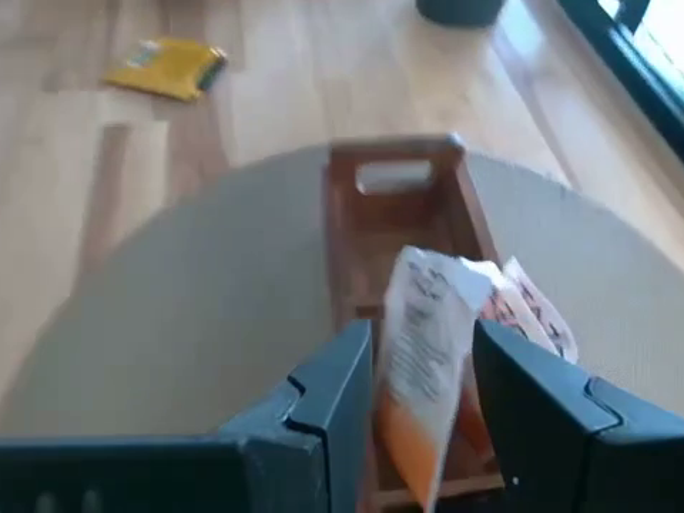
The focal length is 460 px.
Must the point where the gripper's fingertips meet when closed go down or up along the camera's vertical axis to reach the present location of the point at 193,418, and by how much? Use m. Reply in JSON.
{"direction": "down", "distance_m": 0.057}

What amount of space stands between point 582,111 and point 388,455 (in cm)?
31.6

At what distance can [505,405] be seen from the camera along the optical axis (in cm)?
8.2

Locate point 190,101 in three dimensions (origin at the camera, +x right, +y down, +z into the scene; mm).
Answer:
(-109, -113, 345)

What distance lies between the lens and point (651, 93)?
345 millimetres

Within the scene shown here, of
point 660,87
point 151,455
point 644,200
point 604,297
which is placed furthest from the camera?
point 660,87

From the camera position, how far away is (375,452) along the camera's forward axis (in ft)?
0.557

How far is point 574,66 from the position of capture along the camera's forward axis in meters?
0.384

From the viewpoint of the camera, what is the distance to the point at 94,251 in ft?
0.897

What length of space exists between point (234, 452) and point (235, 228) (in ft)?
0.838

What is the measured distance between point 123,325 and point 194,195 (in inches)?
3.56

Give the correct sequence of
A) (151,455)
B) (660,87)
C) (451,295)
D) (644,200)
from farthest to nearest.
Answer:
(660,87)
(644,200)
(451,295)
(151,455)

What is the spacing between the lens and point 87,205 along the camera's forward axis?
0.958 ft

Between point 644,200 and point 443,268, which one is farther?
point 644,200

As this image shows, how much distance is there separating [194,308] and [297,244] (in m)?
0.067

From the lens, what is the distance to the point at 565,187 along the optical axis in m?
0.305

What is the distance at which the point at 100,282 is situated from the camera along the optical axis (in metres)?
0.262

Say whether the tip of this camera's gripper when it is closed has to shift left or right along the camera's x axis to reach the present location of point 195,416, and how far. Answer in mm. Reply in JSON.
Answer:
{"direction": "left", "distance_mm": 89}

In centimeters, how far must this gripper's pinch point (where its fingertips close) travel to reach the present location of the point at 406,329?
5.9

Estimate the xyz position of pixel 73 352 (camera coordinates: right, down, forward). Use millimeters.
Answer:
(-132, 48, 240)

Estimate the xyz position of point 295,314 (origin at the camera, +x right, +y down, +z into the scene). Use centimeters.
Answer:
(-2.4, 3.1, 25.1)

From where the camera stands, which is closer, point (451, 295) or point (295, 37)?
point (451, 295)

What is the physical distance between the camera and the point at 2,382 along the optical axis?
23.3cm

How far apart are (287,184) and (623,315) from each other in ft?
0.718

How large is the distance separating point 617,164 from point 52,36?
1.478 feet

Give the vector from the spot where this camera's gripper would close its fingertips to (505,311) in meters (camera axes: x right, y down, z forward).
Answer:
(0.033, 0.000, 0.041)

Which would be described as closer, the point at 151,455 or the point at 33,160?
the point at 151,455
